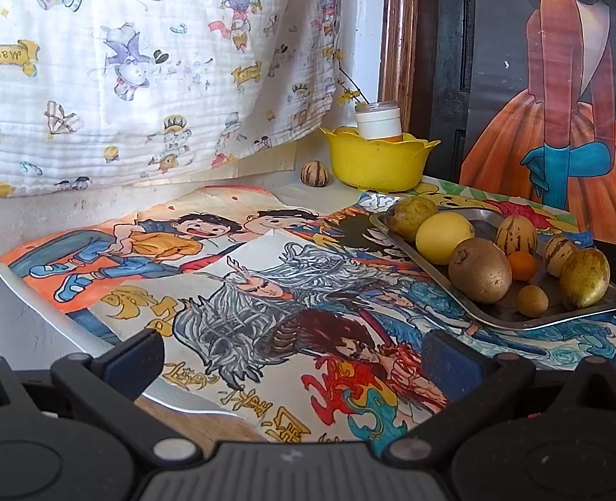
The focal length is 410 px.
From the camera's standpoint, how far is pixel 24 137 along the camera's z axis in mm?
263

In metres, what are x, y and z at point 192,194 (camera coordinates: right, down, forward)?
(-0.151, -0.073, 0.509)

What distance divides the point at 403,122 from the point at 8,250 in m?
0.757

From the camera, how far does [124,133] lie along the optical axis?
0.333m

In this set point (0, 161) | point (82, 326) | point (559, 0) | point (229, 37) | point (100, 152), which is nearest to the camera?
point (82, 326)

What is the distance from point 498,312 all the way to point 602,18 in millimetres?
951

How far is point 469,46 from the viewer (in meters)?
0.886

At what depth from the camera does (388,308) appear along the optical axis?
0.290m

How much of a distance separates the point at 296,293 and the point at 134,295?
0.126 m

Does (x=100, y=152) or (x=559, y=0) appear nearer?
(x=100, y=152)

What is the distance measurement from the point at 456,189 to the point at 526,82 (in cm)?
40.0

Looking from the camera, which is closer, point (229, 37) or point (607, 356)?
point (607, 356)

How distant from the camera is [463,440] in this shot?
0.211 feet

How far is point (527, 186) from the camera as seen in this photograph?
3.043 feet

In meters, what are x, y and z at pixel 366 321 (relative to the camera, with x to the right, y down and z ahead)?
(0.039, 0.048, 0.264)

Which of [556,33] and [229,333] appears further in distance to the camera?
[556,33]

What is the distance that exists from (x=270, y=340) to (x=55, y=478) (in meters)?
0.189

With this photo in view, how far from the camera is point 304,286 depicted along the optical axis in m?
0.330

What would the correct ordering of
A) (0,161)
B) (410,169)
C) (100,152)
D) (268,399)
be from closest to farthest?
(268,399), (0,161), (100,152), (410,169)

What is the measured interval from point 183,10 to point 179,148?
15.2cm

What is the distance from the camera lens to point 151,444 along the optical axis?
2.38 inches

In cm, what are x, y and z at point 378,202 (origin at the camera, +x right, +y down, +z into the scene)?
(10.9, -7.3, 61.8)

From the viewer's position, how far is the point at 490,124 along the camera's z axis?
0.925 metres
